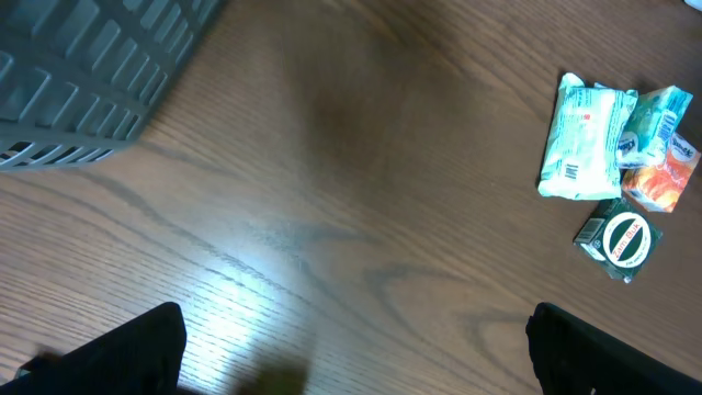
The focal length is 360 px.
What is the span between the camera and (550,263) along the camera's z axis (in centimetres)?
37.0

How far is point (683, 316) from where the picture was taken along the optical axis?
1.296ft

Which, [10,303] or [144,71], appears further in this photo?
[10,303]

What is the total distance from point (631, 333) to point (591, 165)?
0.656ft

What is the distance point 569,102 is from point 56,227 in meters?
0.485

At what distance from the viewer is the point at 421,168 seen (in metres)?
0.347

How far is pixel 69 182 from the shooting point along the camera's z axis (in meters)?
0.302

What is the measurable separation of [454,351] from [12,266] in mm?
405

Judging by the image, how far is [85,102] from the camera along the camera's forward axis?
0.632 ft

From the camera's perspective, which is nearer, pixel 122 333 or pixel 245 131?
pixel 122 333

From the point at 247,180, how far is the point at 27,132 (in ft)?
0.552

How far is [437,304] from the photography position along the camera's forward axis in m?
0.352

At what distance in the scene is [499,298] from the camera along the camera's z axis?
362 millimetres

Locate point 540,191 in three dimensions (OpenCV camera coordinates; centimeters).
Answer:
(18.9, -0.7, 35.9)

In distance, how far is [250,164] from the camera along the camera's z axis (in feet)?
1.061

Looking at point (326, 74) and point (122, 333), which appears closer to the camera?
point (122, 333)

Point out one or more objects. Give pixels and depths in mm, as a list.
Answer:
- orange packet [664,188]: 355 mm

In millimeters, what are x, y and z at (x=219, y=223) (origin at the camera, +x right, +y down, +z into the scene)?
(-121, 23, 321)
